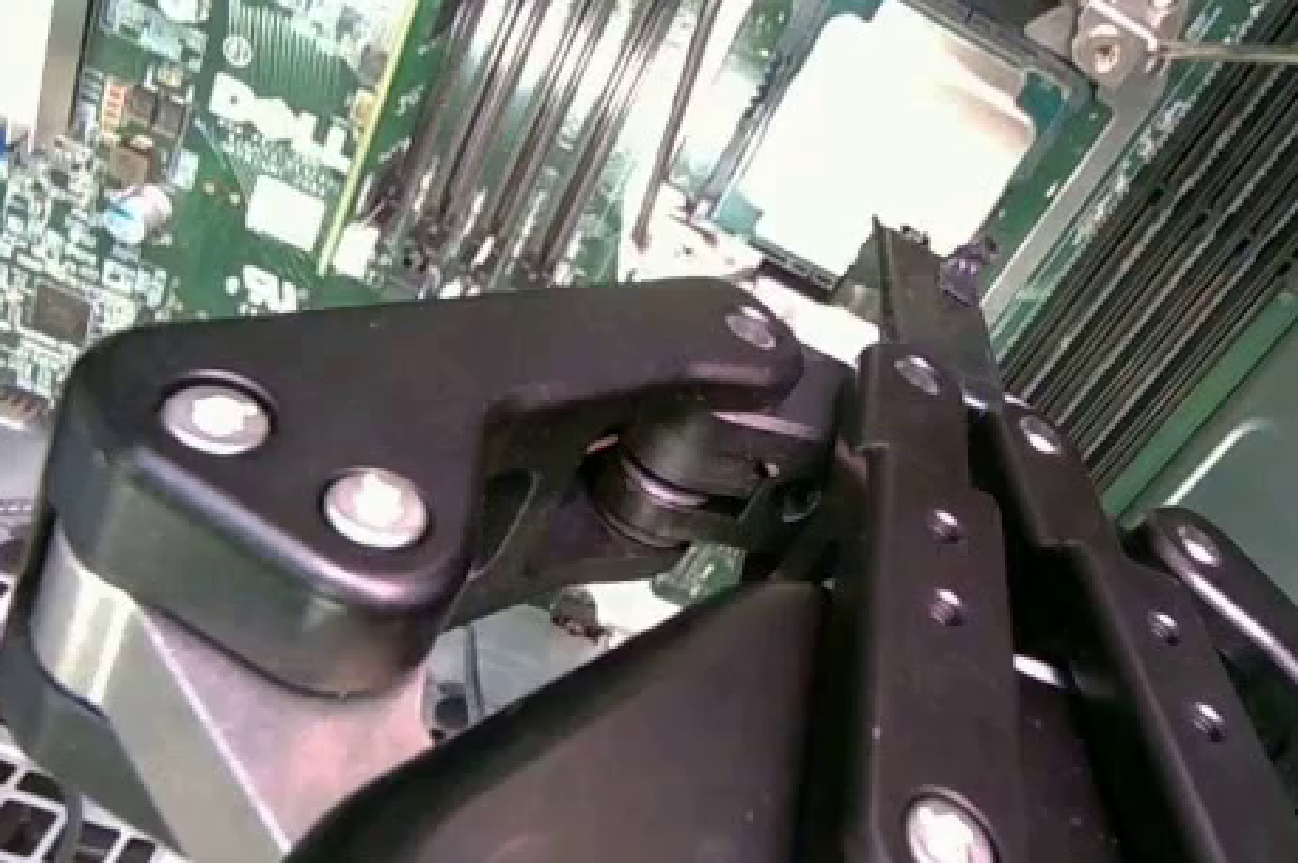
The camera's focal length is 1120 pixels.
depth to the cpu: 8 in
